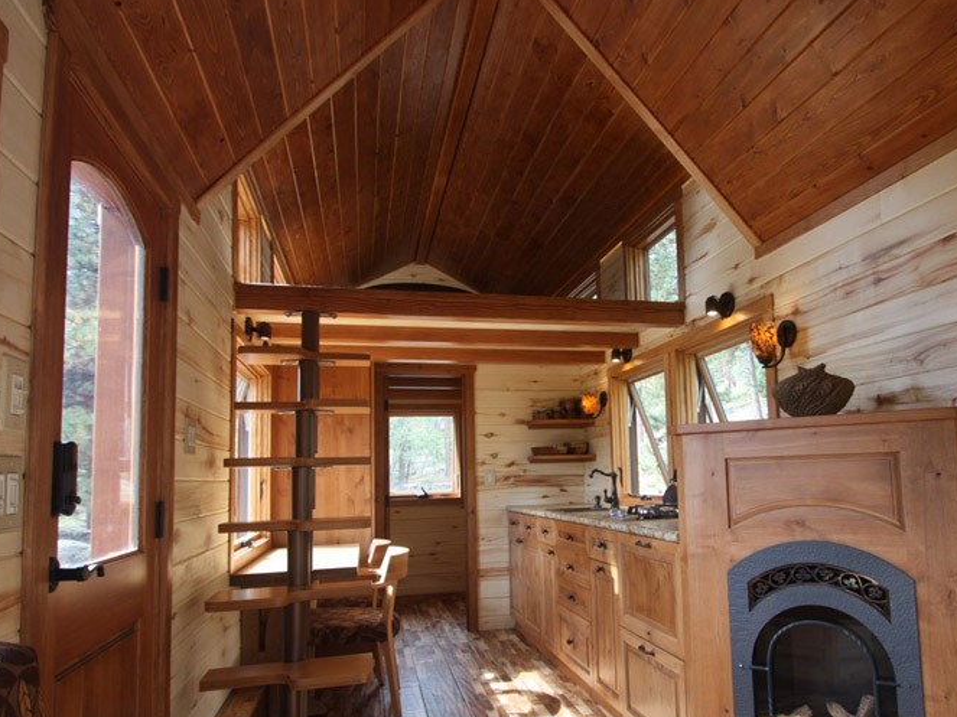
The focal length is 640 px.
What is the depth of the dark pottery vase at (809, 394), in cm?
224.8
